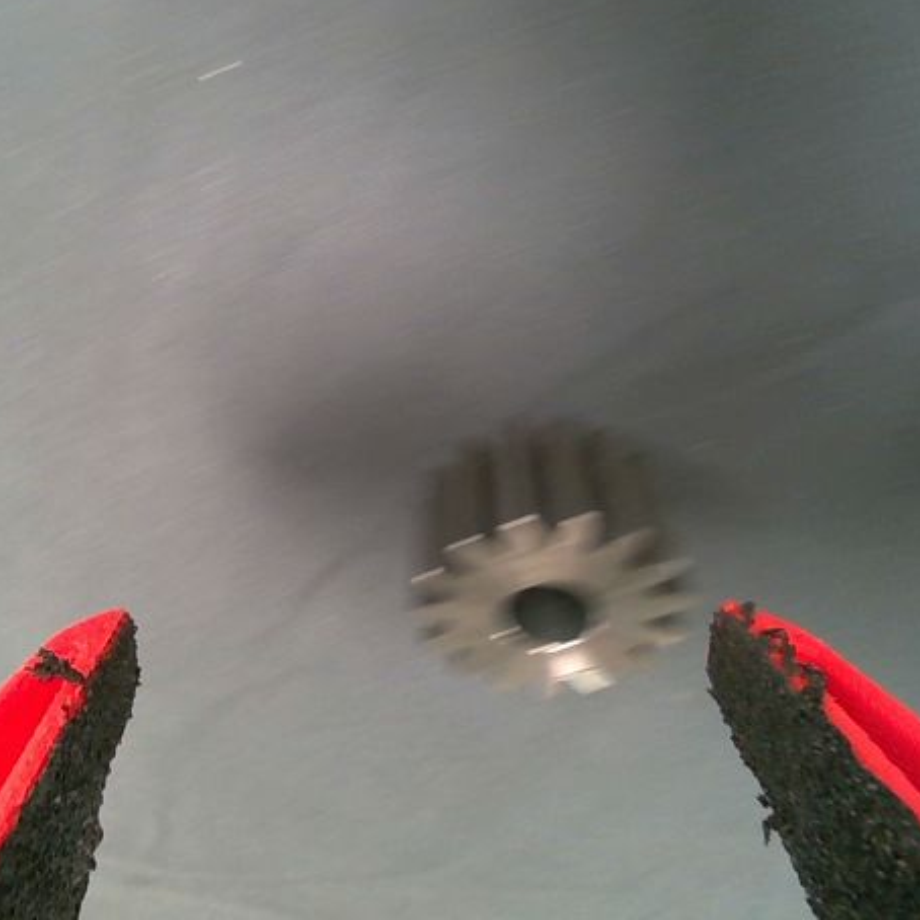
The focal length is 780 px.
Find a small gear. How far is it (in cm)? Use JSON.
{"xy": [552, 590], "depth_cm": 12.5}
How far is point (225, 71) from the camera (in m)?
0.10
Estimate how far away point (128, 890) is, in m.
0.25
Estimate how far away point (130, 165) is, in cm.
10.6
